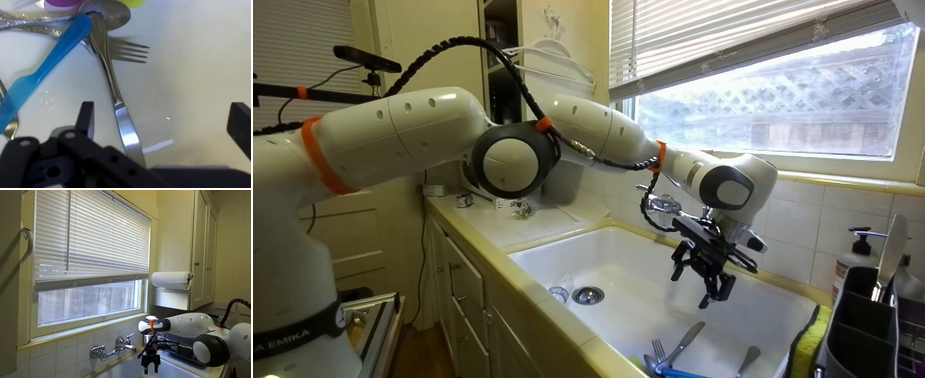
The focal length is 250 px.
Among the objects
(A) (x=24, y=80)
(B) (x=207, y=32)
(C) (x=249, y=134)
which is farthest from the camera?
(B) (x=207, y=32)

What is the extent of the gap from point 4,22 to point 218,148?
1.103 ft

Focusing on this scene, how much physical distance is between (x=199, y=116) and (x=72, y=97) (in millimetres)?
184

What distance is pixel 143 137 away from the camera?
0.345 m

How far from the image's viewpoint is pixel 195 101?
366 mm

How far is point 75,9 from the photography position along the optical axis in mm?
294

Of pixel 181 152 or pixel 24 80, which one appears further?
pixel 181 152

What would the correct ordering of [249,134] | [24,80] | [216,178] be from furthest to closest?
1. [24,80]
2. [249,134]
3. [216,178]

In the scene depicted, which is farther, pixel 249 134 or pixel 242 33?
pixel 242 33

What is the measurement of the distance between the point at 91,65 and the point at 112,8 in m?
0.074

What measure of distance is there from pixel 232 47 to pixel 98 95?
0.699ft

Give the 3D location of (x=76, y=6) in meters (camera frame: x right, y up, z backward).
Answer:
(-0.059, 0.105, -0.292)

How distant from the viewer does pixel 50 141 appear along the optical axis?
119 mm

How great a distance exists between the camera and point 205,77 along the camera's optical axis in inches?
14.45

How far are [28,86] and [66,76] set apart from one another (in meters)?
0.046

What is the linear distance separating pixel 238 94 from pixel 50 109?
27.6cm

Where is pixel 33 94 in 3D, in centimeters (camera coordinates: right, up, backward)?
(-11.0, -0.1, -29.3)

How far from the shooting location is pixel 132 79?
33.3cm

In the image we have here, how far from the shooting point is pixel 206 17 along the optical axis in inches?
14.12

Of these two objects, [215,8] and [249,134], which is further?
[215,8]

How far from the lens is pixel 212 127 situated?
377 millimetres

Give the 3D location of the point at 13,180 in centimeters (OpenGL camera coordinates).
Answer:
(-3.9, -3.0, -8.6)

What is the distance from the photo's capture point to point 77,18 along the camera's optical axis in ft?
0.946
